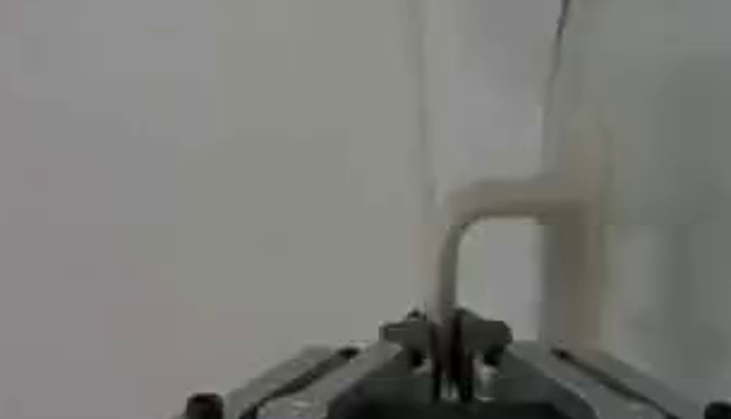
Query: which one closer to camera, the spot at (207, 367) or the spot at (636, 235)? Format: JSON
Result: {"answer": "spot at (636, 235)"}
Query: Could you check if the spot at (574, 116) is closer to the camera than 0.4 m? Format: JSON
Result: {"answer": true}
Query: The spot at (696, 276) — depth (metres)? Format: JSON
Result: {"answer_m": 0.265}
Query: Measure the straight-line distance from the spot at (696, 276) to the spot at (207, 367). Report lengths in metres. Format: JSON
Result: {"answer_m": 0.424}
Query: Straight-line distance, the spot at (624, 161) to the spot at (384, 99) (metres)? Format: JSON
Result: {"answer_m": 0.308}
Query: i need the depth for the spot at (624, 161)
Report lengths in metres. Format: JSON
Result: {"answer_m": 0.300}
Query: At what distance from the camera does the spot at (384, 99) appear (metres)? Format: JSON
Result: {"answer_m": 0.588}
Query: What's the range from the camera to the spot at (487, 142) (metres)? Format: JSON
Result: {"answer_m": 0.460}
